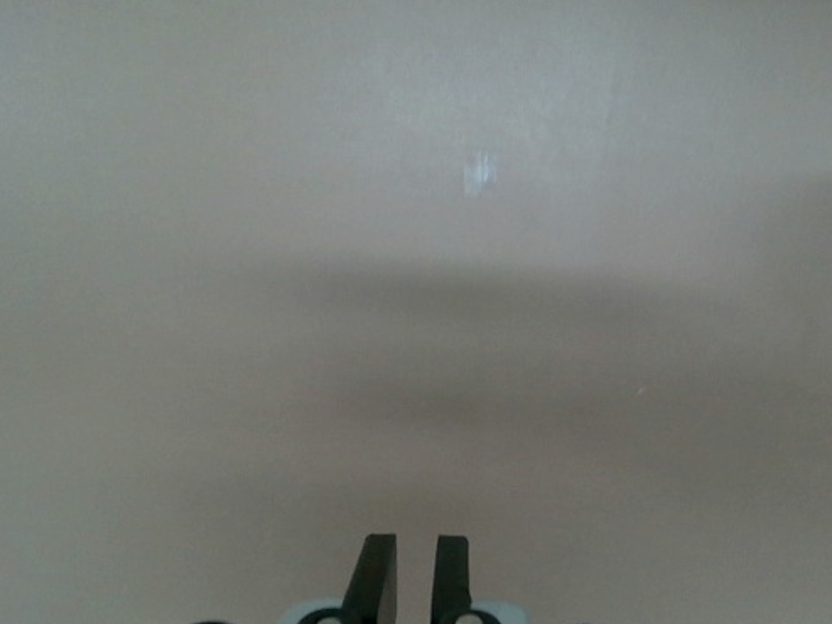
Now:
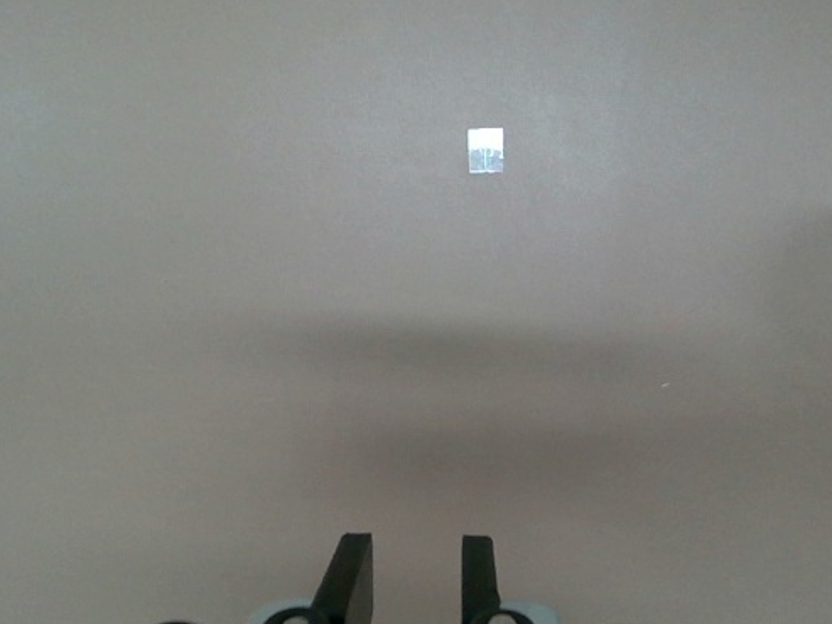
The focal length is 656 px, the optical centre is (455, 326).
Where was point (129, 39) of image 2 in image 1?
[150, 63]
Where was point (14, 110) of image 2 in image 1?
[45, 127]
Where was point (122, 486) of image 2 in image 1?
[148, 468]
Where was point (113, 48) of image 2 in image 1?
[136, 71]
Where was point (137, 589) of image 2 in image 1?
[163, 559]
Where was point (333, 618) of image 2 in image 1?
on the gripper
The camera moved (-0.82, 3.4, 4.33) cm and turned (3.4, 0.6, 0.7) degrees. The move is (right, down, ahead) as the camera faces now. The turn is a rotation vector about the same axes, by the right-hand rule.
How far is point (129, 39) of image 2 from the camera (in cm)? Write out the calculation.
Same point in image 1: (150, 63)
Lens distortion: small
Corrected for the turn = (150, 63) rotated by (-3.4, -0.6, -0.7) degrees = (145, 110)
Shift in y = 110 - 39 = 71 px
Pixels from centre = 110 - 326 = -216 px
Depth = (focal length × move down - pixels from centre × move ahead) / shift = (656 × 3.4 - (-216) × 4.33) / 71 = (2230.4 - (-935.28)) / 71 = 3165.68 / 71 = 44.6 cm
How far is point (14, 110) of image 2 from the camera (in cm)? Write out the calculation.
Same point in image 1: (45, 127)
Lens distortion: small
Corrected for the turn = (45, 127) rotated by (-3.4, -0.6, -0.7) degrees = (40, 173)
Shift in y = 173 - 110 = 63 px
Pixels from centre = 173 - 326 = -153 px
Depth = (focal length × move down - pixels from centre × move ahead) / shift = (656 × 3.4 - (-153) × 4.33) / 63 = (2230.4 - (-662.49)) / 63 = 2892.89 / 63 = 45.9 cm
